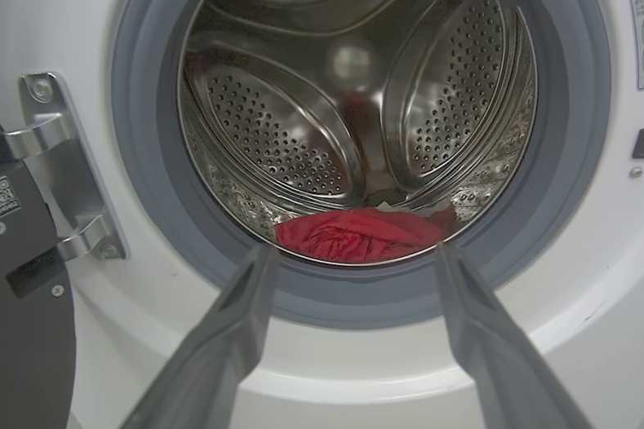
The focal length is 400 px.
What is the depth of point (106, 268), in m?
0.33
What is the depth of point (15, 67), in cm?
24.5
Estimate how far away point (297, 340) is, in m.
0.38
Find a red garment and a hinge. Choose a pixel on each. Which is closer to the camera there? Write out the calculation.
Red garment: at (364, 235), depth ≈ 52.3 cm
Hinge: at (45, 145), depth ≈ 24.9 cm
Depths: 24.9 < 52.3
Answer: hinge
